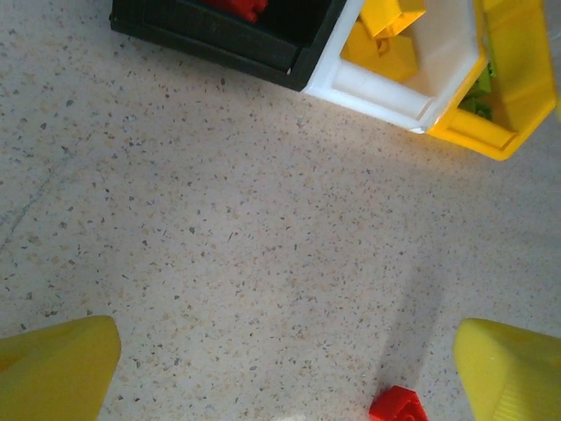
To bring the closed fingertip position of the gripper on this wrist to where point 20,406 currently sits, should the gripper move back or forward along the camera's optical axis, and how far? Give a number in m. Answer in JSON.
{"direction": "back", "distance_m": 0.031}

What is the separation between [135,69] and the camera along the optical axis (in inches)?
8.15

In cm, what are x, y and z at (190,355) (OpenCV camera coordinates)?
(-5.1, 8.3, 19.4)

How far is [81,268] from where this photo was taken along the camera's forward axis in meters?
0.17

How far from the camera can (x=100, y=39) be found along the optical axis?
200 millimetres

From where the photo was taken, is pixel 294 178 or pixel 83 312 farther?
pixel 294 178

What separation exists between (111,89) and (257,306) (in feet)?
0.52

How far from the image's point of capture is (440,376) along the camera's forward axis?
28.5cm

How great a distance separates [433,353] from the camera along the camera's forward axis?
0.939 feet

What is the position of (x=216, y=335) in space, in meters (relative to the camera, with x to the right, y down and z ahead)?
(-0.038, 0.075, 0.203)

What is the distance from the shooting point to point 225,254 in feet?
0.70

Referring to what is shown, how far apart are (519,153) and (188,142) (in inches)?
15.96

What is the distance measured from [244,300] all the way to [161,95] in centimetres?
13.9

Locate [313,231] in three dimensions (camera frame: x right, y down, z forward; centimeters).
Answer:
(2.4, 1.5, 24.9)

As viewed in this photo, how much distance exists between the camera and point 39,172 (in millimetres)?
174

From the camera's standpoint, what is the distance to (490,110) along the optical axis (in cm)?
35.0

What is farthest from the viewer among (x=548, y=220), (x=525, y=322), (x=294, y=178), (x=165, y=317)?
(x=548, y=220)

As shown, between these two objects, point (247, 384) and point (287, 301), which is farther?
point (287, 301)

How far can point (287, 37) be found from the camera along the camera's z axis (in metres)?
0.21

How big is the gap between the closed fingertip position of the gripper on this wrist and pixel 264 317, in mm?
132

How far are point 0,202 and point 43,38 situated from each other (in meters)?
0.09

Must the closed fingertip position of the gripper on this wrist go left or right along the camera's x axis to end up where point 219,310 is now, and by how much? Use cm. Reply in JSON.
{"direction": "left", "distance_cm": 3.8}

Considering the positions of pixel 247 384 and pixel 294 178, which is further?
pixel 294 178

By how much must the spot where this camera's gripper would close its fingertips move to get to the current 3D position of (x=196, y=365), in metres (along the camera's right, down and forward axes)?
(-0.049, 0.055, 0.101)

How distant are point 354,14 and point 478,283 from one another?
0.27m

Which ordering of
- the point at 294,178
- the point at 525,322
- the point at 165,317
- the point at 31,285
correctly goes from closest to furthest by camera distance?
the point at 31,285, the point at 165,317, the point at 294,178, the point at 525,322

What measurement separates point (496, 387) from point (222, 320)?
0.16m
